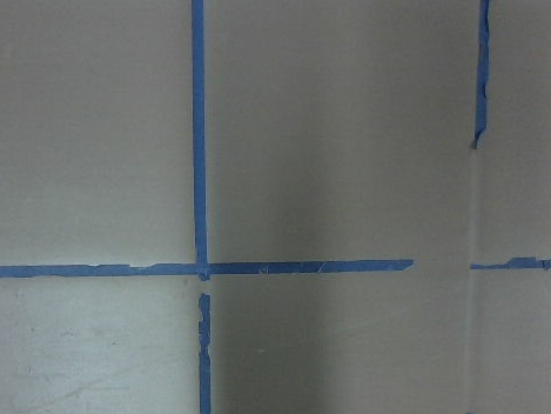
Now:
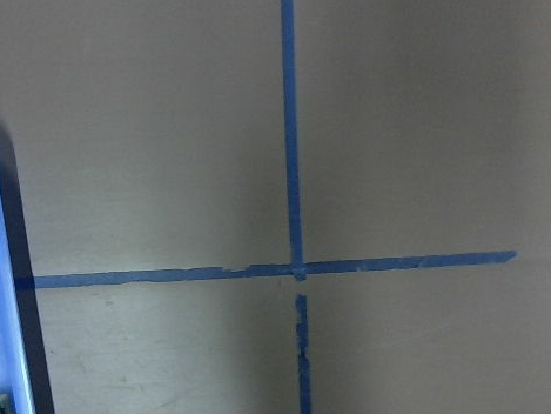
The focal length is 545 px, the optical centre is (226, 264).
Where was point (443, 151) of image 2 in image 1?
[342, 162]
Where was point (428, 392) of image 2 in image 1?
[326, 393]
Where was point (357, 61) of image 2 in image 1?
[261, 75]
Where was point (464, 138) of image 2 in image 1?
[362, 151]
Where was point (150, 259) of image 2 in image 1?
[59, 254]
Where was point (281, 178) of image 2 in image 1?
[186, 182]
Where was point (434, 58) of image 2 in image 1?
[334, 75]
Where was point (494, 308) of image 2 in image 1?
[390, 315]
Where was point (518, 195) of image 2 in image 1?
[414, 207]
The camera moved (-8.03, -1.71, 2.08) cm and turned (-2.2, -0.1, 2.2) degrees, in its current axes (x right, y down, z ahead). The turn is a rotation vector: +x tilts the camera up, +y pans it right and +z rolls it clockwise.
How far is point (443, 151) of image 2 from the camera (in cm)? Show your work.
Match in image 1: (342, 162)
Lens distortion: small
Without the rotation = (342, 162) rotated by (2.2, 0.1, -2.2) degrees = (340, 136)
Parallax in x = 340 − 443 = -103 px
Pixels from centre = 340 − 226 = 114 px
Depth = (focal length × move right − pixels from centre × move ahead) ÷ parallax = (545 × (-8.03) − 114 × 2.08) ÷ (-103) = (-4376.35 − 237.12) ÷ (-103) = -4613.47 ÷ (-103) = 44.8 cm
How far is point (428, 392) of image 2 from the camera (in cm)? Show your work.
Match in image 1: (326, 393)
Lens distortion: small
Without the rotation = (326, 393) rotated by (2.2, 0.1, -2.2) degrees = (331, 367)
Parallax in x = 331 − 428 = -97 px
Pixels from centre = 331 − 226 = 105 px
Depth = (focal length × move right − pixels from centre × move ahead) ÷ parallax = (545 × (-8.03) − 105 × 2.08) ÷ (-97) = (-4376.35 − 218.4) ÷ (-97) = -4594.75 ÷ (-97) = 47.4 cm
